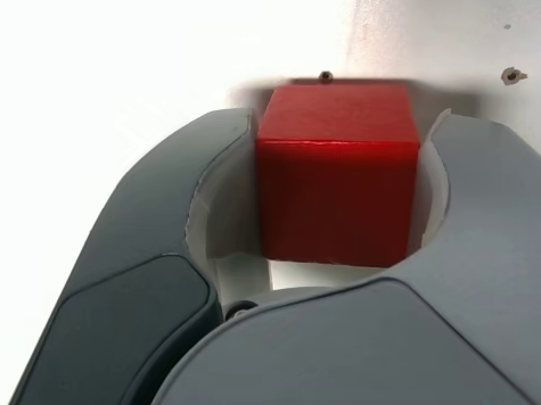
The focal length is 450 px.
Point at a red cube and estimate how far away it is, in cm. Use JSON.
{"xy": [336, 142], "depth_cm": 10.6}
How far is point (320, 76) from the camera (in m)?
0.150
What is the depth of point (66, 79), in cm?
17.0
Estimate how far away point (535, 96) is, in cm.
13.8
